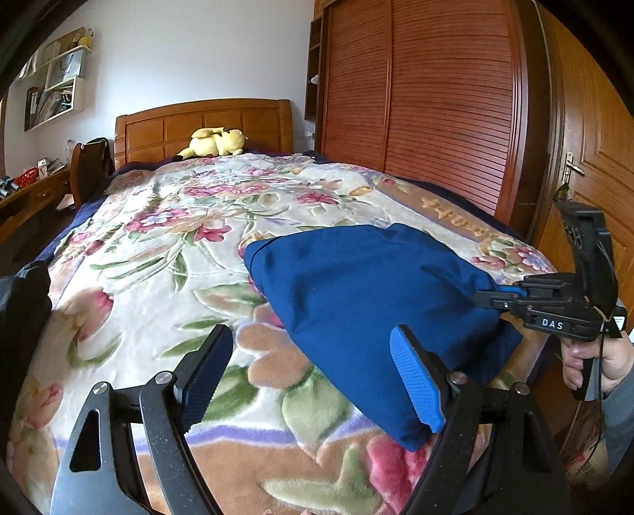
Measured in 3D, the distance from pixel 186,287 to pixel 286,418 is 27 cm.
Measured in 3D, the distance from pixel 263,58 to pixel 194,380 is 224 cm.
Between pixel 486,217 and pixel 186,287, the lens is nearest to pixel 186,287.
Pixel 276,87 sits 163 cm from the camera.
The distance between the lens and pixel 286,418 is 19 cm.
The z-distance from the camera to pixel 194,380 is 7 cm.
